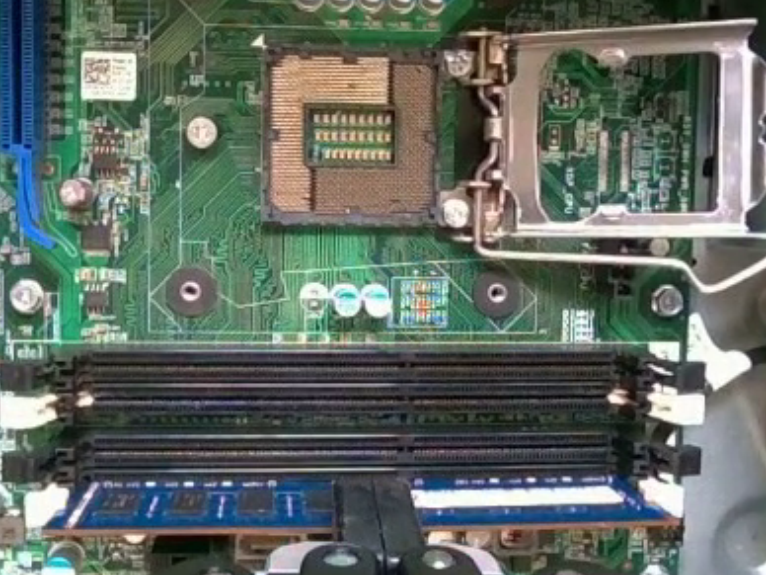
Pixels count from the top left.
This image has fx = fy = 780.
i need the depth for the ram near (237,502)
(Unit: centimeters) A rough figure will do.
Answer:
Approx. 18 cm.
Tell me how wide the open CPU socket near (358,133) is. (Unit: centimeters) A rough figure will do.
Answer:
Approx. 4 cm.
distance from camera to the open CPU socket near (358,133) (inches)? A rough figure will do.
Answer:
Approx. 7 in.
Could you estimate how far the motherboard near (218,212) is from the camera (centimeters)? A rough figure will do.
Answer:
Approx. 19 cm.
